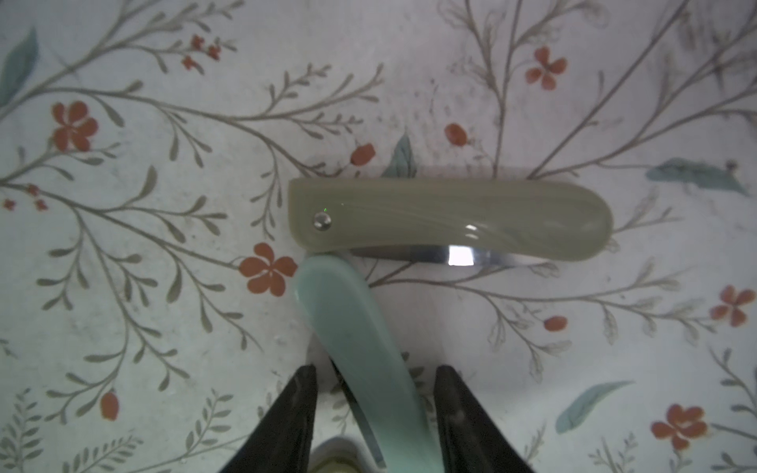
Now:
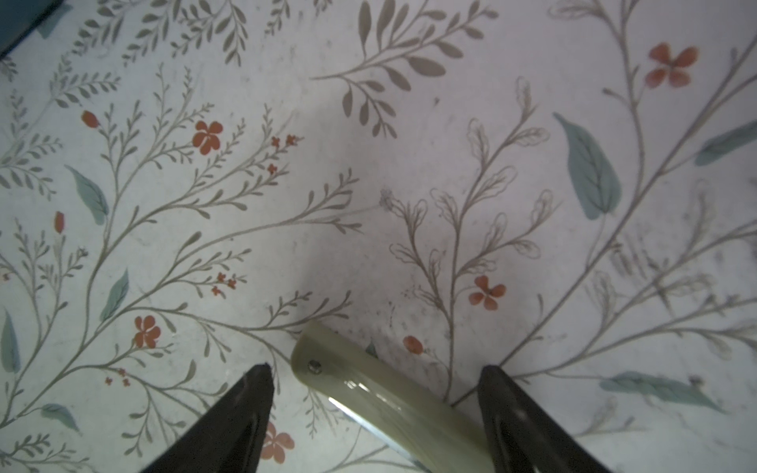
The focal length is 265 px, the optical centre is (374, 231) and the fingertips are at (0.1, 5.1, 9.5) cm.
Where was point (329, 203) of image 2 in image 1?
out of view
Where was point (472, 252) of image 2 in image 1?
[536, 15]
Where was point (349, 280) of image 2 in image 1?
[383, 50]
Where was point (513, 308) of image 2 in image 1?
[572, 87]
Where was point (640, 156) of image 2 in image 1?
out of view
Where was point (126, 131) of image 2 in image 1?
out of view
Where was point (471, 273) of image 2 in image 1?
[531, 44]
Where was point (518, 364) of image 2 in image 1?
[570, 154]
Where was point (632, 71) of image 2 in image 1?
out of view
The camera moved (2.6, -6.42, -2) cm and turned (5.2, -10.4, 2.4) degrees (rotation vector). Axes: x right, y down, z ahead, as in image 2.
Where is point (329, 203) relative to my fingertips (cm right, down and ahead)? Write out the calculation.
Same point in image 1: out of view, so can't triangulate
Estimated depth ≈ 10.6 cm
Right of the camera = (x - centre x) · depth / focal length = (329 - 374) · 10.6 / 265 = -1.8 cm
Down from the camera = (y - centre y) · depth / focal length = (203 - 231) · 10.6 / 265 = -1.1 cm
Offset = (right, down, depth) - fingertips = (-1.8, -1.1, 10.6) - (0.1, 5.1, 9.5) = (-1.9, -6.2, 1.1) cm
If I closed now, would that point be between the fingertips? no
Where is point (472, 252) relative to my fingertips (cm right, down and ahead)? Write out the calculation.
Same point in image 1: (536, 15)
Lens distortion: small
Without the rotation = (536, 15) rotated by (-5.2, 10.4, -2.4) degrees = (585, 20)
Parallax in y = 20 - 252 = -232 px
Pixels from centre = 20 - 231 = -211 px
Depth = (focal length · move down - pixels from centre · move ahead) / parallax = (265 · (-6.42) - (-211) · (-2)) / (-232) = (-1701.3 - 422) / (-232) = -2123.3 / (-232) = 9.2 cm
Right of the camera = (x - centre x) · depth / focal length = (472 - 374) · 9.2 / 265 = 3.4 cm
Down from the camera = (y - centre y) · depth / focal length = (252 - 231) · 9.2 / 265 = 0.7 cm
Offset = (right, down, depth) - fingertips = (3.4, 0.7, 9.2) - (0.1, 5.1, 9.5) = (3.3, -4.4, -0.3) cm
If I closed now, would that point be between the fingertips? no
